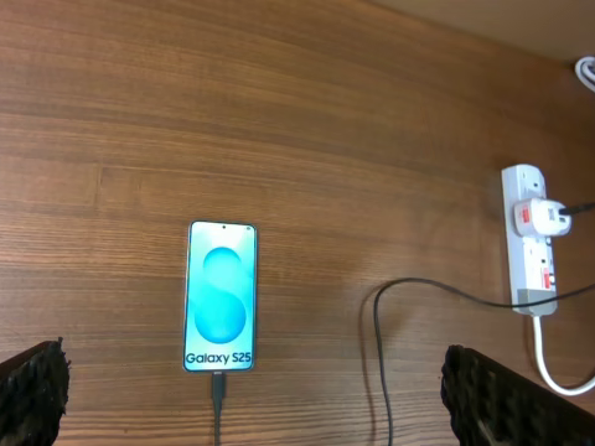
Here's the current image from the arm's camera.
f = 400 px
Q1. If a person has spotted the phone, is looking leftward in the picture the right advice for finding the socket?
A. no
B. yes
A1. A.

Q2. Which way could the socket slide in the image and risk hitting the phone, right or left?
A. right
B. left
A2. B.

